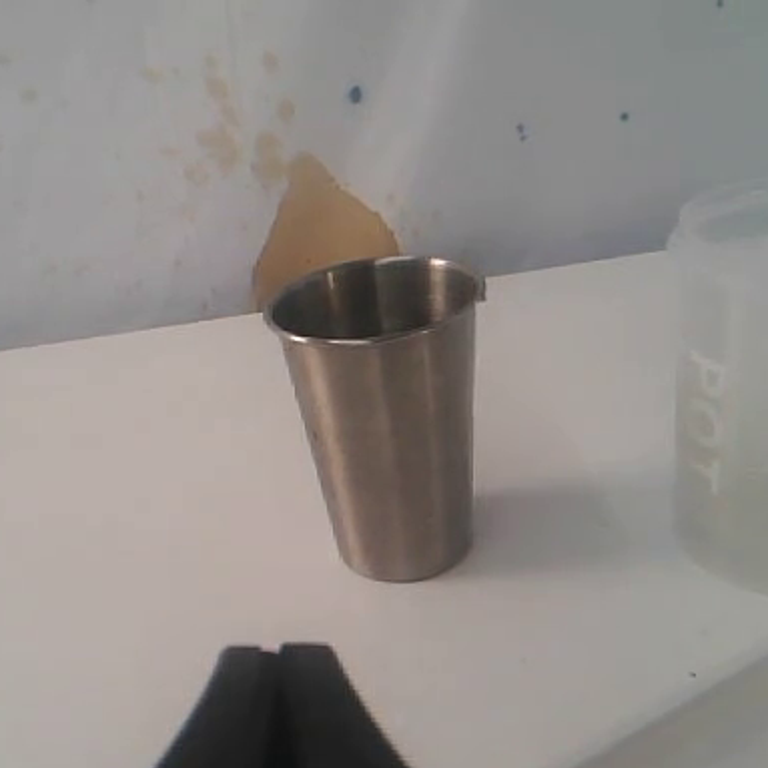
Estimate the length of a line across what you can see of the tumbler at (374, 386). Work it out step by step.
Actual span ≈ 14.2 cm
Edges: (374, 261), (374, 580)
Span in pixels = 580 - 261 = 319 px
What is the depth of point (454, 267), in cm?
41.1
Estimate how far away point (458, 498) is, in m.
0.429
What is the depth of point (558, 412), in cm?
55.3
